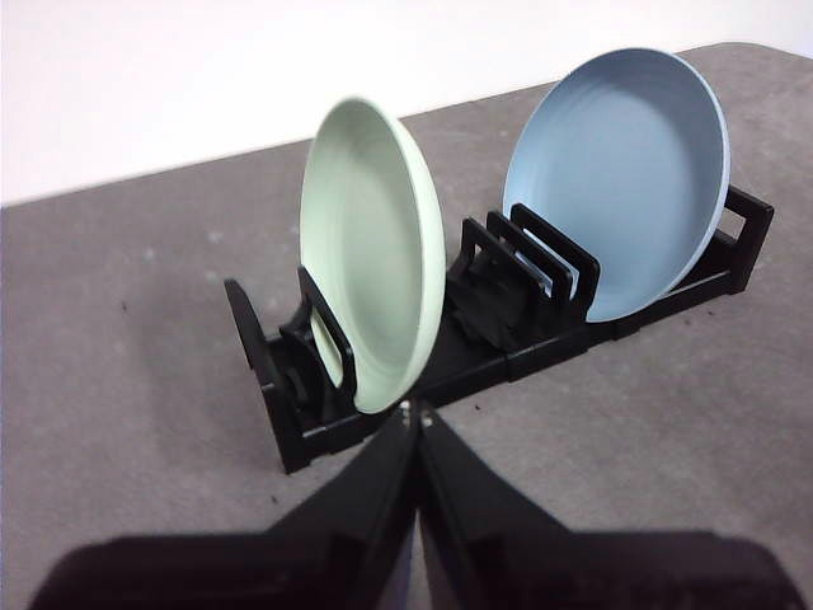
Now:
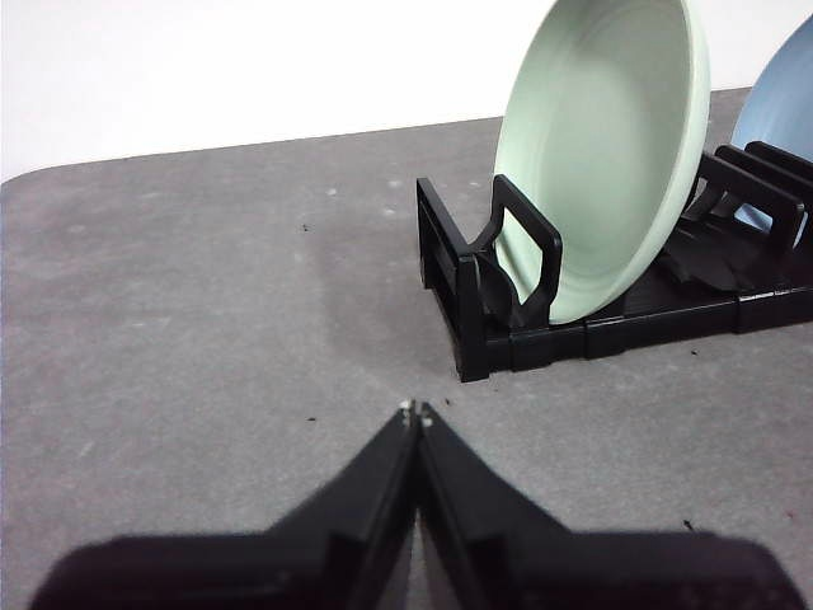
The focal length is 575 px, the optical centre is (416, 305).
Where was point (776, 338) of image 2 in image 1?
[539, 382]
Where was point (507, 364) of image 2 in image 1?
[325, 449]
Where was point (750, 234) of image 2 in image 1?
[519, 285]
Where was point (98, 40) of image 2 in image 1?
out of view
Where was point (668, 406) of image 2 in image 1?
hidden
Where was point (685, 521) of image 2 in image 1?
hidden
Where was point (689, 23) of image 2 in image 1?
[416, 193]
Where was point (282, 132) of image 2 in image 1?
[88, 177]
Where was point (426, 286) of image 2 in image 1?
[251, 367]
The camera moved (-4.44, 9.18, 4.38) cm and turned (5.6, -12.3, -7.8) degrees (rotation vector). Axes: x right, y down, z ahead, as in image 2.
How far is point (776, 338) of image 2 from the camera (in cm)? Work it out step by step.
Same point in image 1: (539, 382)
Lens distortion: small
Corrected for the turn = (539, 382) rotated by (-5.6, 12.3, 7.8) degrees = (663, 475)
Shift in y = 475 - 338 = 137 px
Pixels from centre = 475 - 305 = 170 px
Depth = (focal length · move down - pixels from centre · move ahead) / shift = (575 · 9.18 - 170 · 4.38) / 137 = (5278.5 - 744.6) / 137 = 4533.9 / 137 = 33.1 cm
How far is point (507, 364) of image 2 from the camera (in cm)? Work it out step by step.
Same point in image 1: (325, 449)
Lens distortion: small
Corrected for the turn = (325, 449) rotated by (-5.6, 12.3, 7.8) degrees = (425, 502)
Shift in y = 502 - 364 = 138 px
Pixels from centre = 502 - 305 = 197 px
Depth = (focal length · move down - pixels from centre · move ahead) / shift = (575 · 9.18 - 197 · 4.38) / 138 = (5278.5 - 862.86) / 138 = 4415.64 / 138 = 32.0 cm
